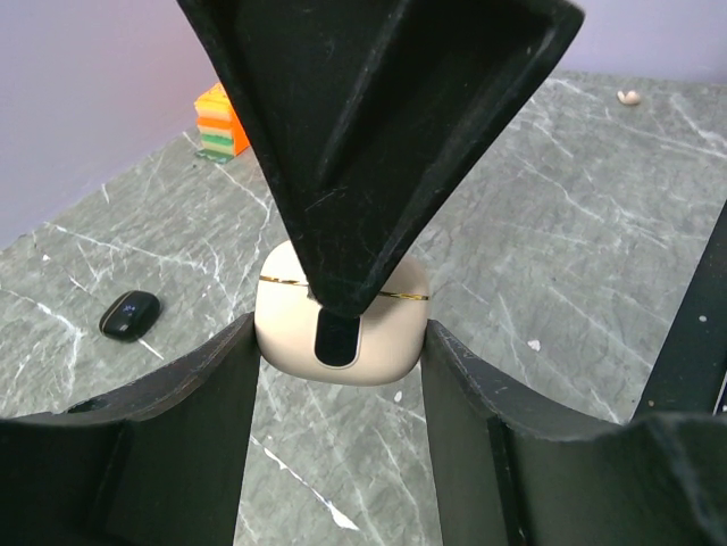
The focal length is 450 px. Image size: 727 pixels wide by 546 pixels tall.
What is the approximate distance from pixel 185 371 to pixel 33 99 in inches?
25.27

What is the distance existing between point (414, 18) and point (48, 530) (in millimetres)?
88

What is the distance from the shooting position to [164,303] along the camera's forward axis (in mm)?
441

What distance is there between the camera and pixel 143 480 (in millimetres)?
67

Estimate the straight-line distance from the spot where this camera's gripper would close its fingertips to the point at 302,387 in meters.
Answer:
0.207

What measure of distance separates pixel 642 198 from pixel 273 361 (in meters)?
0.402

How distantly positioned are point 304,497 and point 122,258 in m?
0.367

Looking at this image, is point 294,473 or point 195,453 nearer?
point 195,453

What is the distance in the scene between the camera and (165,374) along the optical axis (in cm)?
9.4

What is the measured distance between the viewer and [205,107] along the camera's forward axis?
608 mm

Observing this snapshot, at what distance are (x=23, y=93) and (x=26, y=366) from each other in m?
0.352

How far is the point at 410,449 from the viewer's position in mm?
291

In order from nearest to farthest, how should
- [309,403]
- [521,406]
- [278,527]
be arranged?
[521,406] < [278,527] < [309,403]

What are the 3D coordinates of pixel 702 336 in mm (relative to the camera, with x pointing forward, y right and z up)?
(307, 238, -42)

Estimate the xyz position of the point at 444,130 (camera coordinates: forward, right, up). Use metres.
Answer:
(0.085, 0.016, 0.028)

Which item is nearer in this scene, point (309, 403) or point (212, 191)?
point (309, 403)

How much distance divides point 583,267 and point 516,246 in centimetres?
5.8

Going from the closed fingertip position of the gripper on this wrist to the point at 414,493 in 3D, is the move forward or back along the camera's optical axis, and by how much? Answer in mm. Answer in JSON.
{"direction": "forward", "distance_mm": 123}

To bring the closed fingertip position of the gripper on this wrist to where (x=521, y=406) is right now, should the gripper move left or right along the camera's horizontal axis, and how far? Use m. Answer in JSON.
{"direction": "right", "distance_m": 0.034}

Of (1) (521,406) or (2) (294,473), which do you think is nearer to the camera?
(1) (521,406)

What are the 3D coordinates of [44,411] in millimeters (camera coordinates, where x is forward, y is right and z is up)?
(378, -273, -116)

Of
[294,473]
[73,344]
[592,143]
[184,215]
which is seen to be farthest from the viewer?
[184,215]

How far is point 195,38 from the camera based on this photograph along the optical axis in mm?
681

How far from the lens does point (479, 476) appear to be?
3.00 inches

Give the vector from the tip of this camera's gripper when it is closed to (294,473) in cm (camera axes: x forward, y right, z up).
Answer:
(14.7, -3.9, -11.5)

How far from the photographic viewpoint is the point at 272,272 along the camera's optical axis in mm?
131

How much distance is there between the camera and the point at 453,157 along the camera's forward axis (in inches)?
3.35
